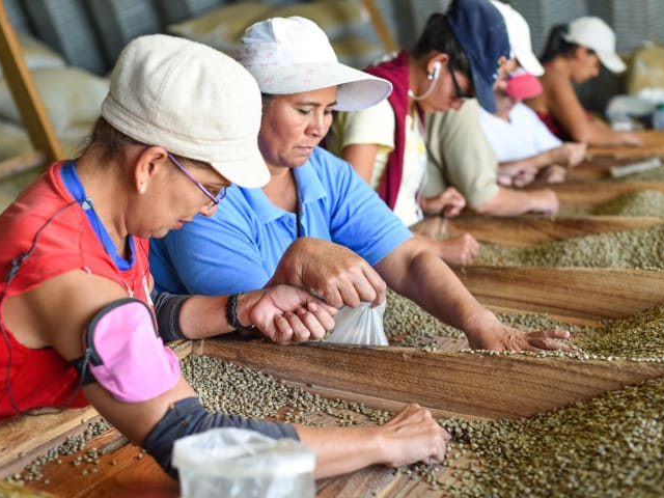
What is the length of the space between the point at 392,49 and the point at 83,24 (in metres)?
2.14

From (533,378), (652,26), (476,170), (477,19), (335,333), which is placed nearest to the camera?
(533,378)

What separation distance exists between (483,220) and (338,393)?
177cm

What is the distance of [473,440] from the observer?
5.19ft

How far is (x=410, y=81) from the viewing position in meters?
3.09

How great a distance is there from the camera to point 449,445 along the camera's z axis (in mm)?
1575

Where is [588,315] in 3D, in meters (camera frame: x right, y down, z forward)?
(0.72, 0.19, 2.32)

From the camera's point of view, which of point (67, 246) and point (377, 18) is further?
point (377, 18)

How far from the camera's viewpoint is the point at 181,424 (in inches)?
49.7

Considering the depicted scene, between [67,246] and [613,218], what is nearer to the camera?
[67,246]

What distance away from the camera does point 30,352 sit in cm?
137

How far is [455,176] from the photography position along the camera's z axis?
3562mm

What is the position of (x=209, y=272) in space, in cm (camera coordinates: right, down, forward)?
(-30, 6, 202)

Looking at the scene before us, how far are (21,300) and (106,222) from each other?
213mm

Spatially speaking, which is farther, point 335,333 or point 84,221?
point 335,333

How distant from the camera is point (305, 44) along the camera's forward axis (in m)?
2.06

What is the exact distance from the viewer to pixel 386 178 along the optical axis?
3044 mm

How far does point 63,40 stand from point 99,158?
4.72 meters

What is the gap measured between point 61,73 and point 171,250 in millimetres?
3437

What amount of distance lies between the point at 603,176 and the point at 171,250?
2.99 m

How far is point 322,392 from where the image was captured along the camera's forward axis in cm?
184

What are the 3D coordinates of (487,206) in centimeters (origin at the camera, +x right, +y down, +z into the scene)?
(67, -18, 358)

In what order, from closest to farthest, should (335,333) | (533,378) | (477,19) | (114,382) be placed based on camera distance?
(114,382), (533,378), (335,333), (477,19)
